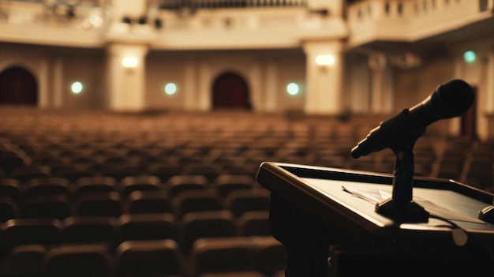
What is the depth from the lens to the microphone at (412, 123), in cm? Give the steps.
Edge pixels: (353, 157), (471, 87)
Physical span across the view ≈ 23.8 cm
Apparent span = √((471 − 353)² + (157 − 87)²) = 137 px
Focal length ≈ 530 px
Distance from the camera = focal length × physical span / apparent span = 530 × 23.8 / 137 = 92.1 cm
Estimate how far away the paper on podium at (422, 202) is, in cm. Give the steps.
Edge pixels: (344, 190), (488, 223)
Physical span across the view ≈ 33.3 cm
Apparent span = √((488 − 344)² + (223 − 190)²) = 148 px
Distance from the camera = focal length × physical span / apparent span = 530 × 33.3 / 148 = 119.2 cm
